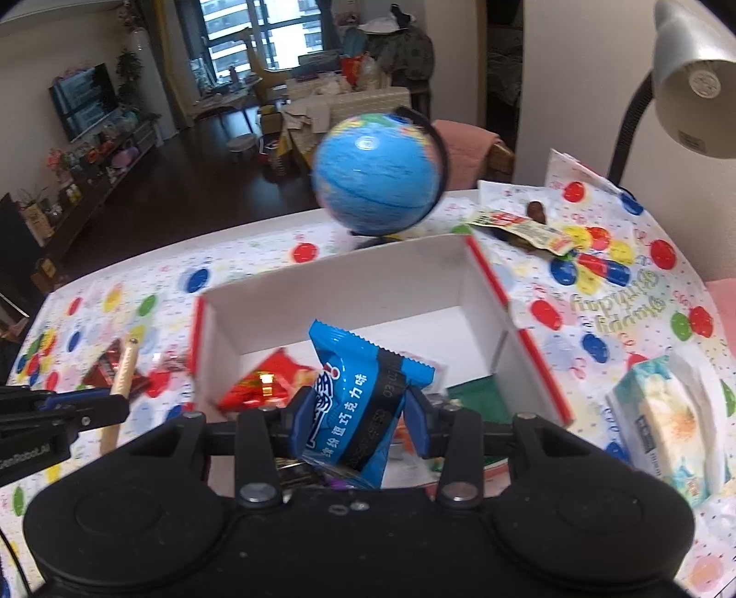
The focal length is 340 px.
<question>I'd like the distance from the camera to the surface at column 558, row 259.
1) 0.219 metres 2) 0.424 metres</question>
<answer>2</answer>
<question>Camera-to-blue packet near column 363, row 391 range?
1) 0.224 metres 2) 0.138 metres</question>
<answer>2</answer>
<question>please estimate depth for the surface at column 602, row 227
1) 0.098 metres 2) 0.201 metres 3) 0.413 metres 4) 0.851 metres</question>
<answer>3</answer>
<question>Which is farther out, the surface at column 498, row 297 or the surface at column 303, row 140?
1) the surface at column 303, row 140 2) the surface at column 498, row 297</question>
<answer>1</answer>
